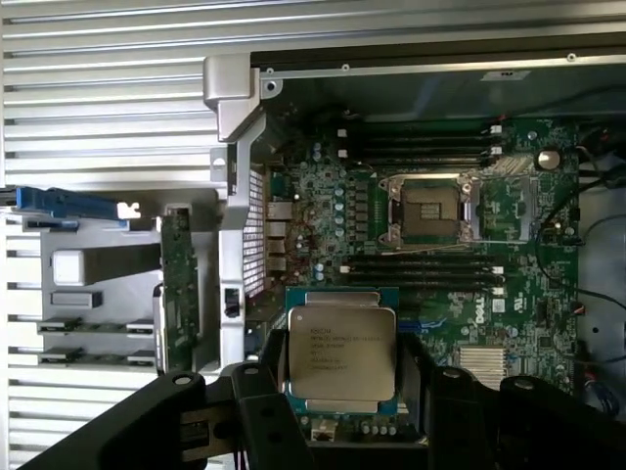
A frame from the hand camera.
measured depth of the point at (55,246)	452 millimetres
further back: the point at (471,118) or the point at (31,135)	The point at (31,135)
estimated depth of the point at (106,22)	447 millimetres
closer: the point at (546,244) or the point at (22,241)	The point at (546,244)
